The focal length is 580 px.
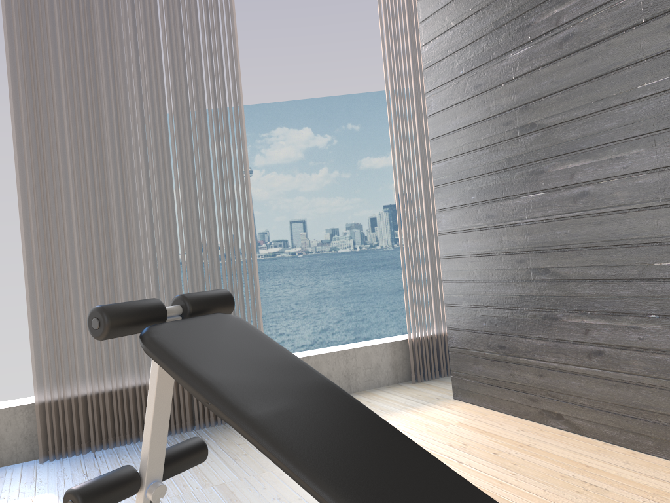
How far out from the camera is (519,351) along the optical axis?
8.64 ft

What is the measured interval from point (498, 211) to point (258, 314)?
4.44 feet

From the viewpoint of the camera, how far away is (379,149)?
3229cm

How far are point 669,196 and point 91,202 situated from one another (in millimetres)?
2435

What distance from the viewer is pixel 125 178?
9.36ft

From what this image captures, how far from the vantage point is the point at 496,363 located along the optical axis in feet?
9.12

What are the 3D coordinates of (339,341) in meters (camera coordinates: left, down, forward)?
(-0.24, 5.02, 32.36)

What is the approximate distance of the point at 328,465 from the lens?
1.14m

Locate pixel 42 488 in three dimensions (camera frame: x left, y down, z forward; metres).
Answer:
(1.16, 0.94, 2.30)

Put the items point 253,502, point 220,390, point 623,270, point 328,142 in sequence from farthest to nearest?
point 328,142
point 623,270
point 253,502
point 220,390

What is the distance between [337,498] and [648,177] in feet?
5.27

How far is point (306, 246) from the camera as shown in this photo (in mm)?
32491

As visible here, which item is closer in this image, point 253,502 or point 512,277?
point 253,502

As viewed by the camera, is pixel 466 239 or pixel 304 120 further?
pixel 304 120

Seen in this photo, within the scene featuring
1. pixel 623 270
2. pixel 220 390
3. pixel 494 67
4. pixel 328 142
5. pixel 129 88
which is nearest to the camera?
pixel 220 390

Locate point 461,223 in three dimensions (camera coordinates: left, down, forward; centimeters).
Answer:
(-64, -14, 293)

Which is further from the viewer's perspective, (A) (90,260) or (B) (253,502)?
(A) (90,260)

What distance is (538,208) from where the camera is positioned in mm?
2473

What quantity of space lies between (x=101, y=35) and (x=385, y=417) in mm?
2333

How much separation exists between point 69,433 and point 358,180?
98.9ft

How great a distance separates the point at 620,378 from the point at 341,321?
3038 centimetres

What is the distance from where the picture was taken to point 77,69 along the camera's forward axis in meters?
2.78

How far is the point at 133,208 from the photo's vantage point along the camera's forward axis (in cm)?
286
